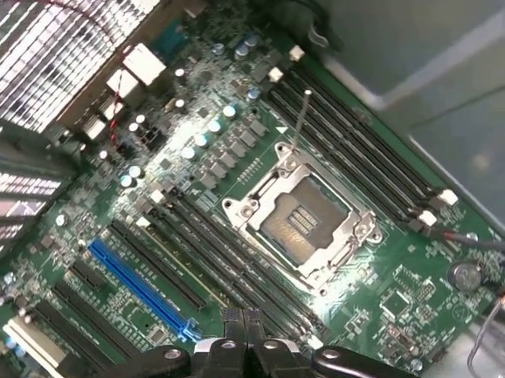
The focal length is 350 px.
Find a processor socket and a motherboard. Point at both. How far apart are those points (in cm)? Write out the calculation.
Processor socket: pixel (300, 217), depth ≈ 25.0 cm
Motherboard: pixel (271, 196), depth ≈ 24.6 cm
Offset across the image ≈ 2.6 cm
Depth offset = 25.0 - 24.6 = 0.4 cm
Total distance = √(offset across the image² + depth offset²) = √(2.6² + 0.4²) = 2.6 cm
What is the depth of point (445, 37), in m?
0.16
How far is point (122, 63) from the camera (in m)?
0.22
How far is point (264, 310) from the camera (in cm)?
25.0
